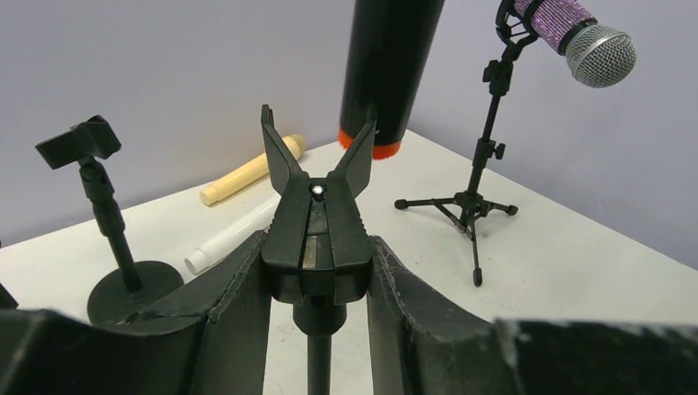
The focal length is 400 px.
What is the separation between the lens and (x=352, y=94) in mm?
177

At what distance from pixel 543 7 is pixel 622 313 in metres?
0.380

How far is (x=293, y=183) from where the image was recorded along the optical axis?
0.482ft

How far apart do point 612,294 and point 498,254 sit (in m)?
0.147

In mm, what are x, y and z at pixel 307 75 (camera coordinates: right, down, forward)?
(-79, -231, 747)

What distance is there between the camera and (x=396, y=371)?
6.9cm

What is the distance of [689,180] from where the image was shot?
59.2 cm

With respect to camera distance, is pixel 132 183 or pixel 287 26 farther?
pixel 287 26

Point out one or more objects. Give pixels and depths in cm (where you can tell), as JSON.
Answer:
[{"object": "orange end ring", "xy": [387, 151]}, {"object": "tripod stand", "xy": [471, 205], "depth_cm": 58.1}]

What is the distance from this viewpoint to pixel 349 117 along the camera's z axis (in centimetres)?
18.4

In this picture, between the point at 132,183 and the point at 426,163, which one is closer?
the point at 132,183

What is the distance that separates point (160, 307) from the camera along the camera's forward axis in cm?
7.8

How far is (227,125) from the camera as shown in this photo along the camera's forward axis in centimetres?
69.1

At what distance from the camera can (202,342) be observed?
0.065 m

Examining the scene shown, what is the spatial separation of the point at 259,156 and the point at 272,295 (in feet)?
2.044

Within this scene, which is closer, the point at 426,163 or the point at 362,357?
the point at 362,357

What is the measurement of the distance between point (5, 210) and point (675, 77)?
95.3 cm

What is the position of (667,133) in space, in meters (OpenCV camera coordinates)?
(0.466, -0.093, 0.594)
